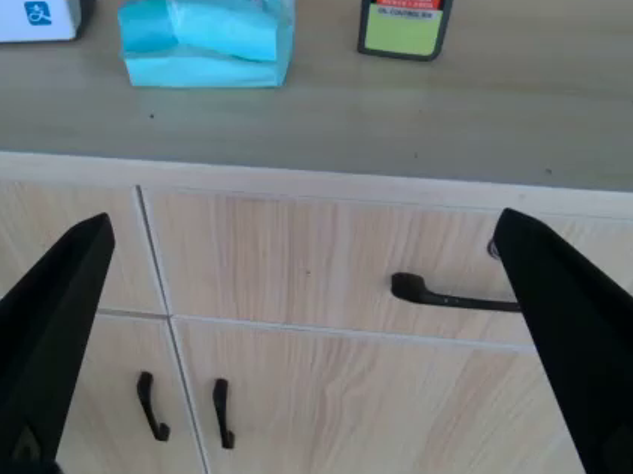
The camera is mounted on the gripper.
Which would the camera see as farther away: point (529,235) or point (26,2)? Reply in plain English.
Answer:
Point (26,2) sits farther back.
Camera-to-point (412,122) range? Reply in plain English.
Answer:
The depth is 28.1 centimeters.
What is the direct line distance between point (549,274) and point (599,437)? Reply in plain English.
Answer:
It comes to 3.3 centimeters.
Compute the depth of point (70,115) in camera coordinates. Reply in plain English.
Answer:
Around 27.6 centimeters.
